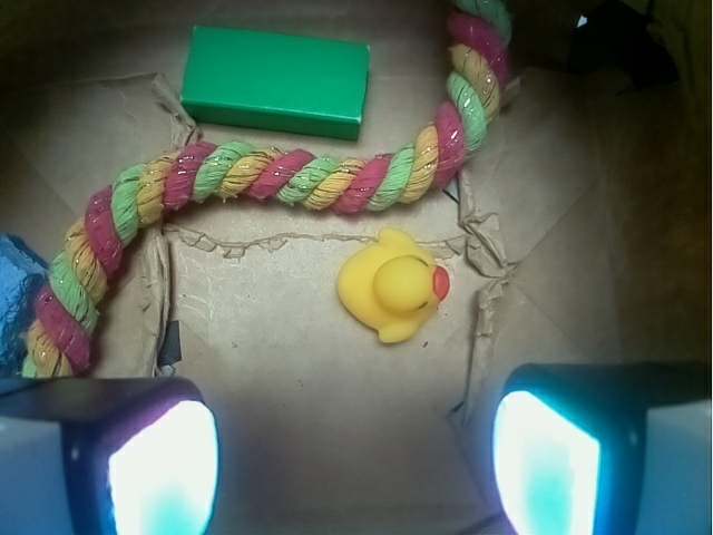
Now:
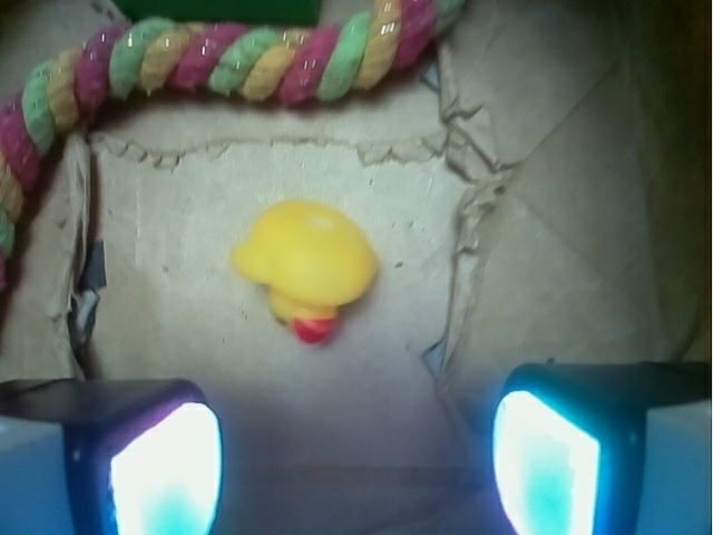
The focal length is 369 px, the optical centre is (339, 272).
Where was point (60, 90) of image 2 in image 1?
[151, 198]
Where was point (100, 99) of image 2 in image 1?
[183, 204]
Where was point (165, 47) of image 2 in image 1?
[245, 169]
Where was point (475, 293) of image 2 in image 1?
[486, 365]
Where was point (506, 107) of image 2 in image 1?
[509, 217]
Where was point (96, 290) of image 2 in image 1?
[172, 364]
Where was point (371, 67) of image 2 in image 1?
[413, 190]
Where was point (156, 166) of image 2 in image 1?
[225, 256]
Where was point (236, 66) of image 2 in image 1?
[303, 186]
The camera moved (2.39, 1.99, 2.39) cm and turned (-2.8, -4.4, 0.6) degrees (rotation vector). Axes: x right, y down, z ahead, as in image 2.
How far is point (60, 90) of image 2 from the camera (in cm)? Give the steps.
Same point in image 1: (151, 198)
Lens distortion: too large to triangulate
Estimated depth ≈ 8.9 cm
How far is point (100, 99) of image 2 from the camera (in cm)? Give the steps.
Same point in image 1: (183, 204)
Lens distortion: too large to triangulate
Estimated depth ≈ 9.5 cm
